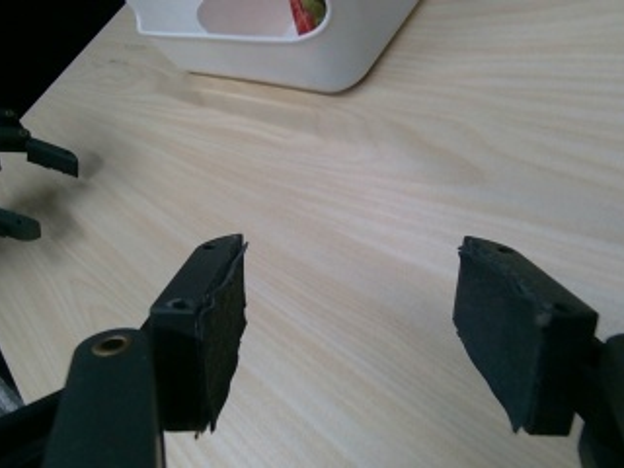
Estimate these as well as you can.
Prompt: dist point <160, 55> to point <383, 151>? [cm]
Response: It's about 31.4 cm.

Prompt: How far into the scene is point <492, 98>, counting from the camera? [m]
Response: Its depth is about 0.213 m.

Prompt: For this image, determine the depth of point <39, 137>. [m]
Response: Around 0.485 m.

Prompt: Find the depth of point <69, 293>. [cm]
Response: I'd estimate 30.2 cm.

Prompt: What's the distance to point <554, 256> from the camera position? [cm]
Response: Roughly 16.3 cm from the viewpoint.

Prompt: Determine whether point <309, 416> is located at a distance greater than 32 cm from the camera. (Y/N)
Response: N

